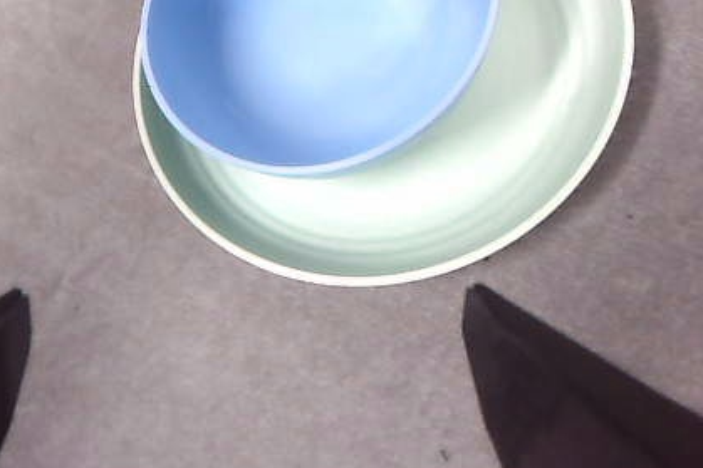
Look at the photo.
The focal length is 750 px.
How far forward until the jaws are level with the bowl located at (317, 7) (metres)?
0.237 m
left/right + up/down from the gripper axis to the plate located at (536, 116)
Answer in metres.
Right by 0.112 m, down by 0.029 m
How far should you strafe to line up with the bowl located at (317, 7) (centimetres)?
Right by 3.2 cm
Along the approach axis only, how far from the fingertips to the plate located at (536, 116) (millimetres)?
172 mm
